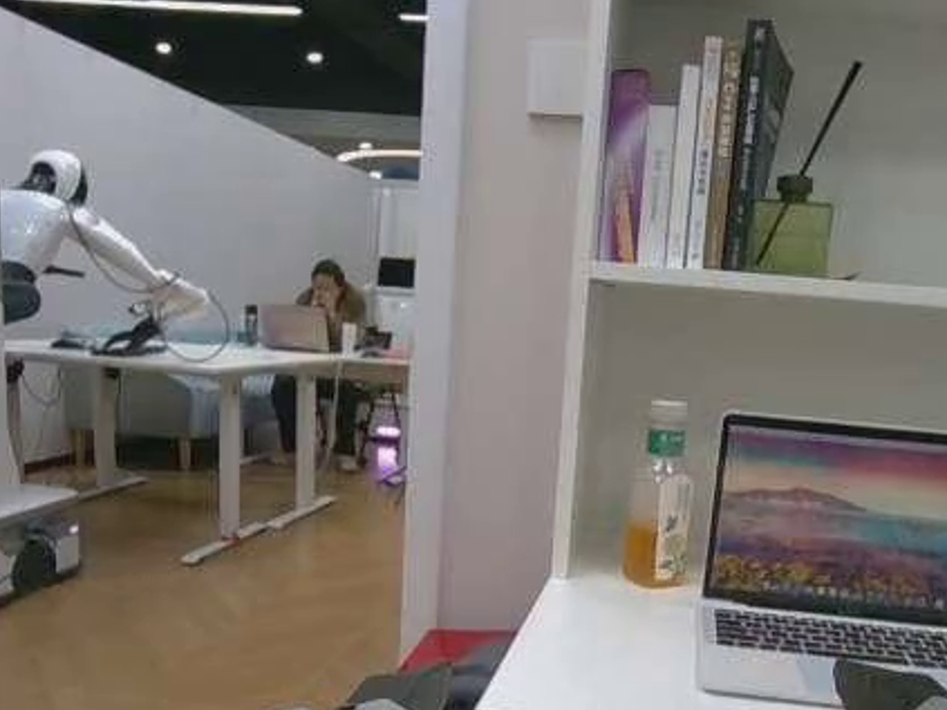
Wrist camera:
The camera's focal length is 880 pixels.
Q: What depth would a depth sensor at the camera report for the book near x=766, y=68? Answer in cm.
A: From the viewpoint of this photo, the book near x=766, y=68 is 91.3 cm away.
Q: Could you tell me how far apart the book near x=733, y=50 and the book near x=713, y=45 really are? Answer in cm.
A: The book near x=733, y=50 and the book near x=713, y=45 are 2.1 cm apart.
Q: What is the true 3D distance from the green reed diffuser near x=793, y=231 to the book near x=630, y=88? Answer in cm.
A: The book near x=630, y=88 lies at a distance from the green reed diffuser near x=793, y=231 of about 23.9 cm.
